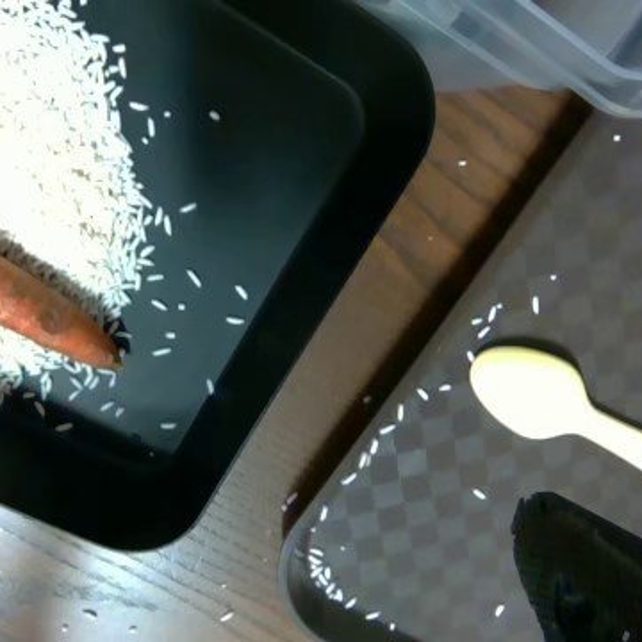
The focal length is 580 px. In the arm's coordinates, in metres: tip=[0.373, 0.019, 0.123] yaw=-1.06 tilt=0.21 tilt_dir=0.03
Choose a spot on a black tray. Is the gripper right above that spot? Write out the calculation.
Black tray: at (268, 348)
Going straight down, the gripper lands at: (208, 321)
Error right in the picture ≈ 0.021 m
Error up in the picture ≈ -0.007 m
Picture right, in the arm's axes = (cos(yaw), sin(yaw)) = (cos(-1.06), sin(-1.06)) = (0.489, -0.872)
Picture up, in the arm's axes = (-sin(yaw), cos(yaw)) = (0.872, 0.489)
Move = error right * picture right + error up * picture up = 0.021 * (0.489, -0.872) + (-0.007) * (0.872, 0.489) = (0.004, -0.022) m
Goal = tip + move = (0.373, 0.019) + (0.004, -0.022) = (0.377, -0.003) m
Length of the move = sqrt(0.004^2 + (-0.022)^2) = 0.022 m
Lined up (within 0.02 m)? 0.022 >= 0.02, so no
